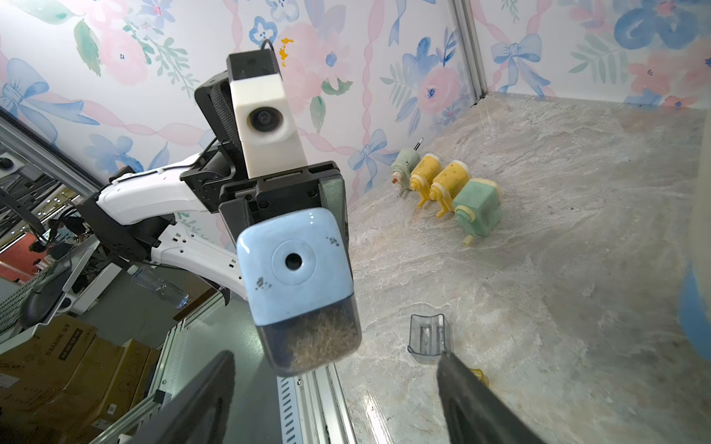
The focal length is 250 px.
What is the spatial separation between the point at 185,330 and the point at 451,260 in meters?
0.879

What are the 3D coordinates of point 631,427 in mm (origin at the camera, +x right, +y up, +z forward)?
(293, -192, 251)

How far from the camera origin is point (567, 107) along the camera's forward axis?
55.4 centimetres

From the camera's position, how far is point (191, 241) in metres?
0.443

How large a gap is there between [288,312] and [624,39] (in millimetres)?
708

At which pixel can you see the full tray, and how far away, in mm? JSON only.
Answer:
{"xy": [316, 342], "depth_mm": 128}

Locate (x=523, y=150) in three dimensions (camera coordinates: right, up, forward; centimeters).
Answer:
(40.5, 14.9, 54.8)

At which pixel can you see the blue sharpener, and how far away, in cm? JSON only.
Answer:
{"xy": [294, 265], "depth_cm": 12.6}

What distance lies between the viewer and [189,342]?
792 millimetres

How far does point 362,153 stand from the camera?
0.794 metres

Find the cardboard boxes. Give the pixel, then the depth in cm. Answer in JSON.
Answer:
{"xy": [58, 357], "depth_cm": 159.6}

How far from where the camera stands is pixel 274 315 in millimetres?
123

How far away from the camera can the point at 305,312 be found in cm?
12.5

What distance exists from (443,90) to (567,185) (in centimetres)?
46.9

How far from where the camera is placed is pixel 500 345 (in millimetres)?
350

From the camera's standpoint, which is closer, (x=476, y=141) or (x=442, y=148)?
(x=476, y=141)

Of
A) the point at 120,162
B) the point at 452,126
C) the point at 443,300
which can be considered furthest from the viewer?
the point at 452,126

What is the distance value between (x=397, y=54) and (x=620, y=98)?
48.9cm

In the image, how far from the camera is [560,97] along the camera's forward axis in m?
0.584

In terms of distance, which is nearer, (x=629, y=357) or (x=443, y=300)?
(x=629, y=357)
